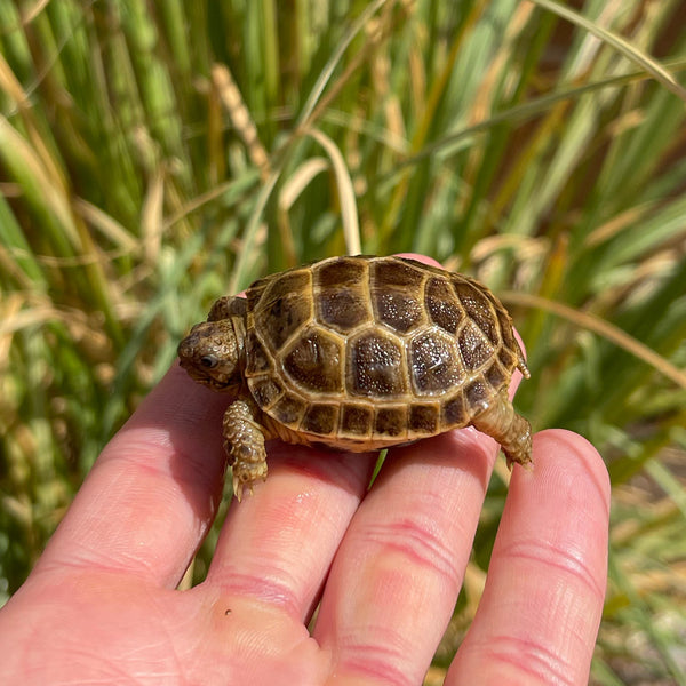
(1) Is the tortoise shell more than 3.1 in from where the picture was taken?
Solution: Yep.
(2) How far is the point at (30, 473) from where the picture was taken? Use inches. Tell me briefly.
Solution: Around 6.8 in.
(3) Give the depth of the point at (348, 484) relative to the camera. Use inches. Answer in a sentence.
Solution: I'd estimate 5.8 in.
(4) Compute the depth of the point at (492, 383) in camera coordinates. Use inches. Tell me briefly.
Solution: Around 5.6 in.
(5) I'd like the distance from the camera to the point at (240, 513). Use inches. Answer in a sentence.
Solution: That's 5.6 in.
